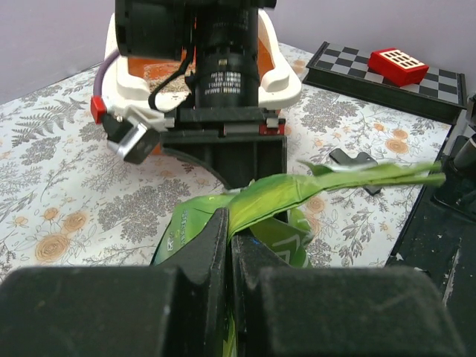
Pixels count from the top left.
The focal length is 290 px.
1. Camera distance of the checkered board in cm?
60 cm
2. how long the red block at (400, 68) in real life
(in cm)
11 cm
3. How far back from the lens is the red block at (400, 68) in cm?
57 cm
